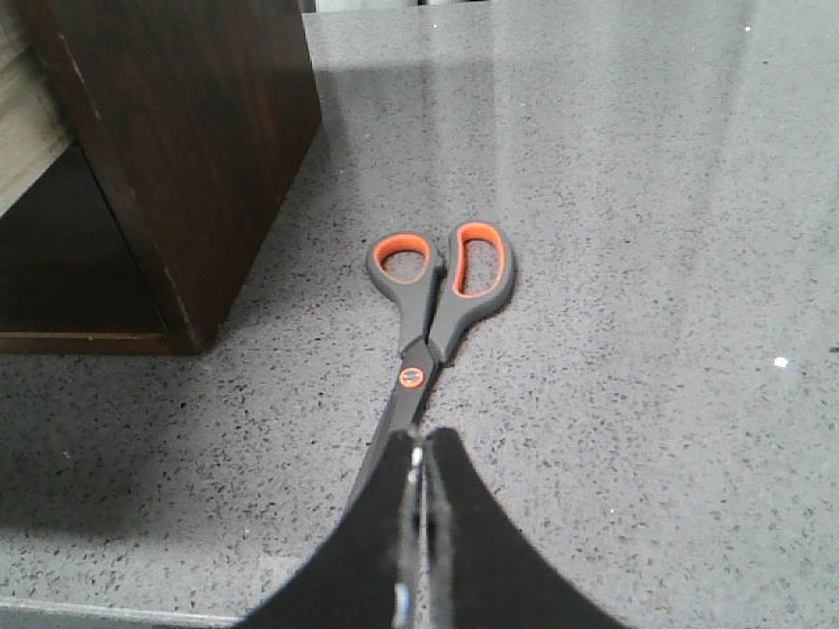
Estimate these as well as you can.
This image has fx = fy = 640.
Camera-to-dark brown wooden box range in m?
0.300

